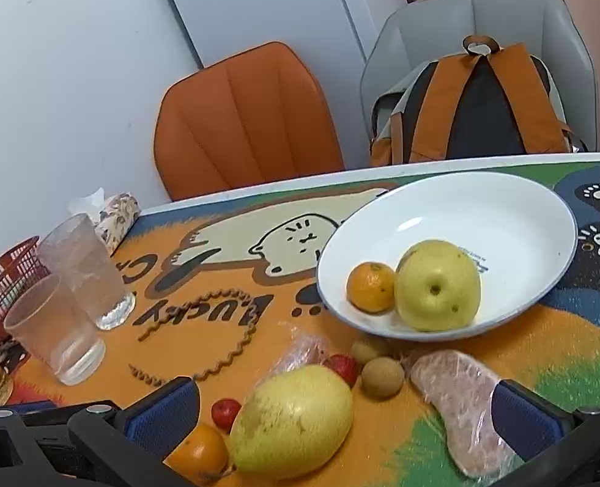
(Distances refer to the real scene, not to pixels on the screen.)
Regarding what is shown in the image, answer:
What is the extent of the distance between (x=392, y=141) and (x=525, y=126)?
0.231 m

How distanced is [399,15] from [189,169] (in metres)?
0.661

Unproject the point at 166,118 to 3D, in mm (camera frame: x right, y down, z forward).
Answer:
(-366, -340, 1174)

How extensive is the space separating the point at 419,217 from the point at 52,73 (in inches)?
37.02

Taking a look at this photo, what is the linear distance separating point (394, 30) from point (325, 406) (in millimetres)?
835

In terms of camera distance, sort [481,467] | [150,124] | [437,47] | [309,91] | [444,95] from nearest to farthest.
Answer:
[481,467] < [444,95] < [437,47] < [309,91] < [150,124]

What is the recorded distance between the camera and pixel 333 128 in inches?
43.49

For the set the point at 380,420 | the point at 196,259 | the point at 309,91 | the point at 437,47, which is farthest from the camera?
the point at 309,91

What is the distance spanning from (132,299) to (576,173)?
0.527 metres

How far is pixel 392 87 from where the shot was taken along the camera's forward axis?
864 mm

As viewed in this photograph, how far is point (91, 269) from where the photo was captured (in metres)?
0.474

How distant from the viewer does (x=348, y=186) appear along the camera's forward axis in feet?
1.884

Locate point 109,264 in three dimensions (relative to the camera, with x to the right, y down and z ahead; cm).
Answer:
(-22.3, 2.2, 50.1)

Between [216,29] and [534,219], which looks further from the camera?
[216,29]

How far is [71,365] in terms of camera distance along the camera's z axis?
43.5 centimetres

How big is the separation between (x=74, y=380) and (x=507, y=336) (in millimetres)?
432

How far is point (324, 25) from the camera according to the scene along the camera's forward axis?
1.077 metres

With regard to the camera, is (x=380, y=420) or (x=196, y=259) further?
(x=196, y=259)

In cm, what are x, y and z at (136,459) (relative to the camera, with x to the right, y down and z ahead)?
(-3.0, 3.7, 7.0)

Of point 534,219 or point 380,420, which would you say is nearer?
point 380,420

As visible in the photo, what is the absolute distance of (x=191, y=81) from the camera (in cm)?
119.6

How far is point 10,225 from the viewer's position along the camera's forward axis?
0.826 metres

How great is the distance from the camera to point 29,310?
0.451 m
